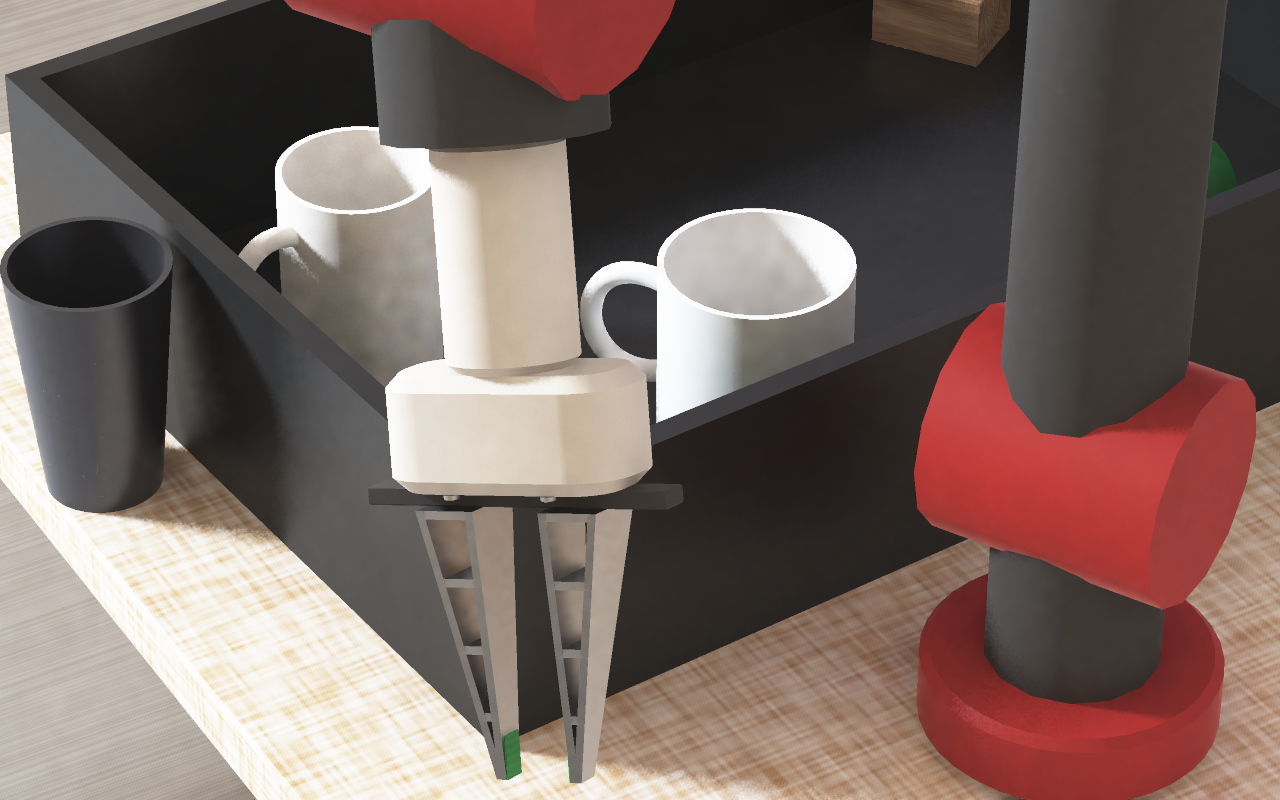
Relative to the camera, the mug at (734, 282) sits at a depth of 2.0 metres.
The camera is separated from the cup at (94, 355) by 1.9 metres.
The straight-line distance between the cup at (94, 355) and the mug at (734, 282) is 0.3 metres.
